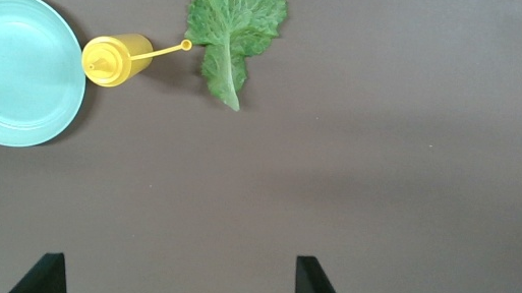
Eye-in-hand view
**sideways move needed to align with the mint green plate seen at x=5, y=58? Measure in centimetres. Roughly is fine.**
left: 25cm

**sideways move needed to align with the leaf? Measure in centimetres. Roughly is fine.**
right: 5cm

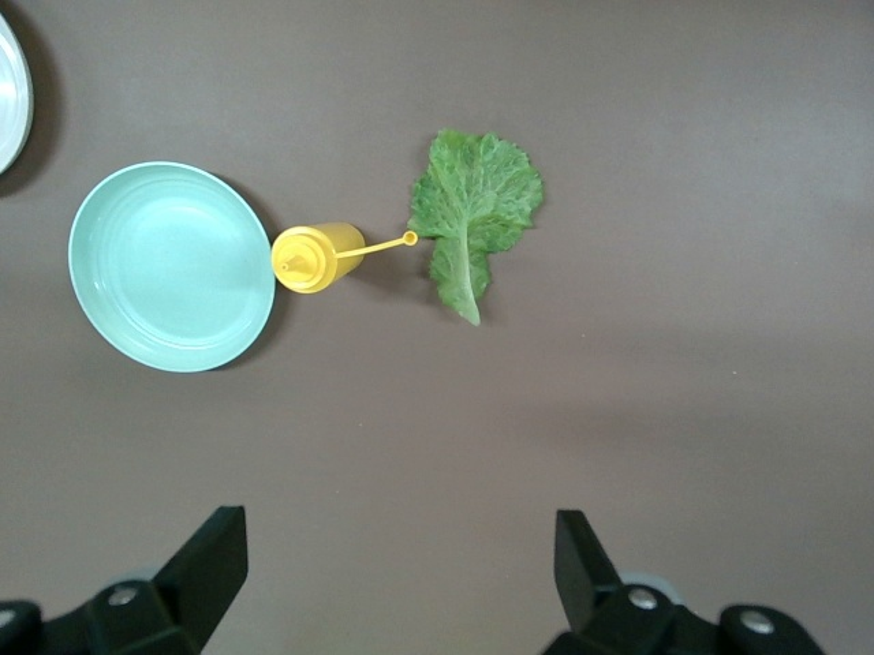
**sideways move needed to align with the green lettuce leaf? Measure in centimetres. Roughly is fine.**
right: 5cm

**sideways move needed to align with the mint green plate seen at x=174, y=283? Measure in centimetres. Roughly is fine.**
left: 25cm

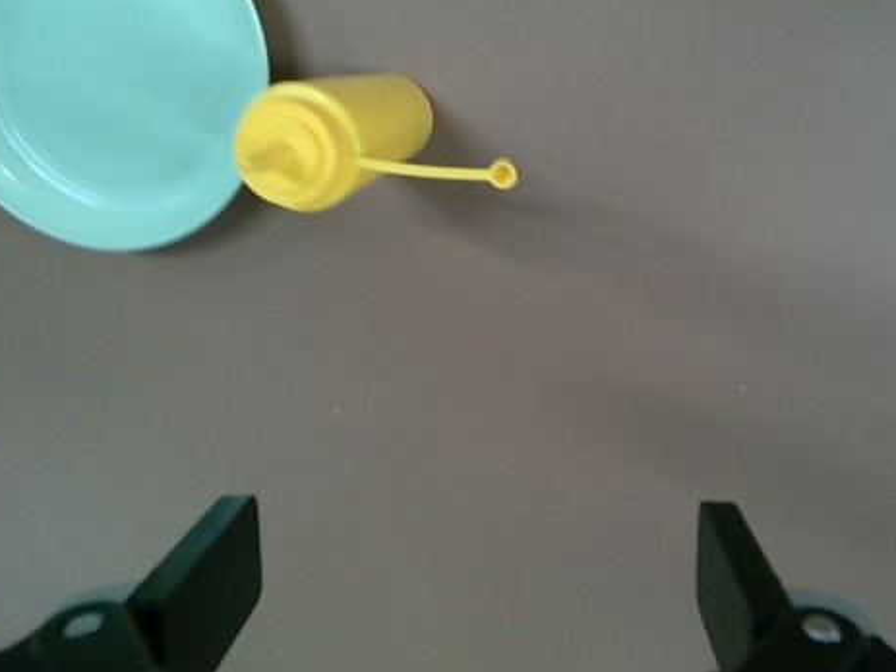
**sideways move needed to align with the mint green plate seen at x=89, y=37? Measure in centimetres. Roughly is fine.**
left: 23cm

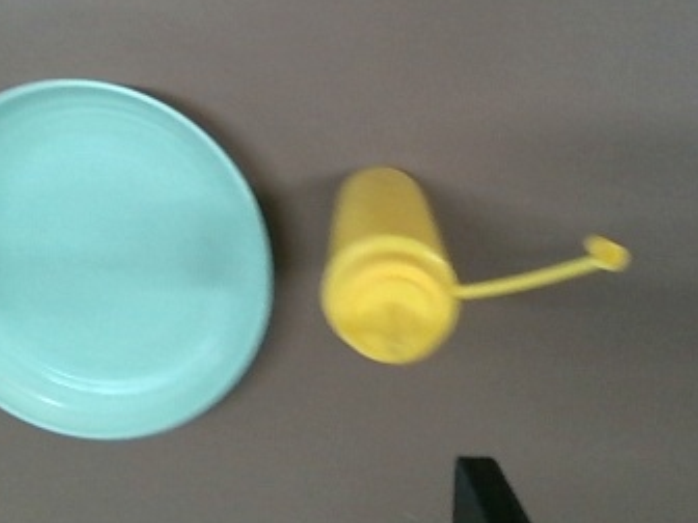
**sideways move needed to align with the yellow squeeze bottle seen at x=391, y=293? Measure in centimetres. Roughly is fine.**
right: 5cm

